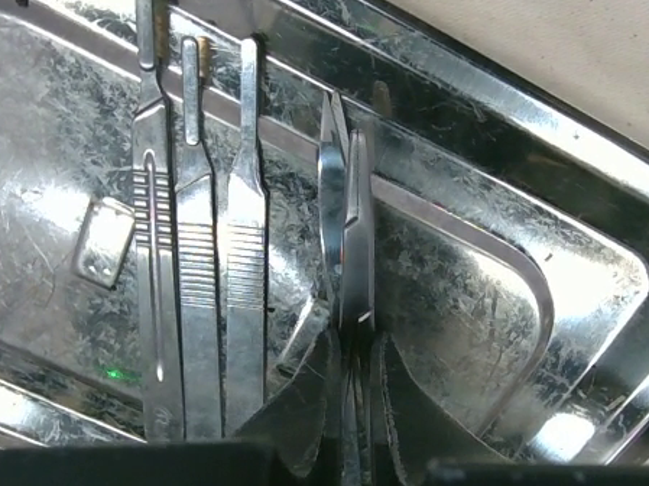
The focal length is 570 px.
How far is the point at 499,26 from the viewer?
11.7cm

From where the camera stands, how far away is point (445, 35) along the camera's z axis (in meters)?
0.12

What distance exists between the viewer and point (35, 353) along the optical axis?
0.16m

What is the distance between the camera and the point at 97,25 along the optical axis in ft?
0.42

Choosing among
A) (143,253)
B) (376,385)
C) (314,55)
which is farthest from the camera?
(143,253)

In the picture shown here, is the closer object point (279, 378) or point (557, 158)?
point (557, 158)

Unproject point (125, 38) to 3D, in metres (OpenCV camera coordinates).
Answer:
(-0.043, -0.044, 0.128)

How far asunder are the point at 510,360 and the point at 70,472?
129 mm

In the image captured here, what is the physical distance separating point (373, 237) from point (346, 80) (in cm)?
3.6

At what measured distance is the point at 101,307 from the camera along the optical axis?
153mm

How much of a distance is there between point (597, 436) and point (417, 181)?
0.287 ft

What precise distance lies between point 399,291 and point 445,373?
0.090 ft

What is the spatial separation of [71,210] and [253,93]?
5.5 cm

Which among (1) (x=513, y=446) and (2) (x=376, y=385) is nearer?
(2) (x=376, y=385)

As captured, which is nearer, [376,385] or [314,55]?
[376,385]

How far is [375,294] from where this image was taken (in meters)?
0.14

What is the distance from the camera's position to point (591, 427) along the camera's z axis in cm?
14.7

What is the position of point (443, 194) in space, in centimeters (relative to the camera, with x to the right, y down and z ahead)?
(2.8, -1.1, 13.1)

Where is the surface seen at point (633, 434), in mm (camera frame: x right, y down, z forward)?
(84, 52, 146)

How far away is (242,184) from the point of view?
13.6 centimetres

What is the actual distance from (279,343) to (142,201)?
0.162 feet

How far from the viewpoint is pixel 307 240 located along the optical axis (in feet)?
0.46

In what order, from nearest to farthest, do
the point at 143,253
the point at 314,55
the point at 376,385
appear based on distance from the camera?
the point at 376,385 < the point at 314,55 < the point at 143,253
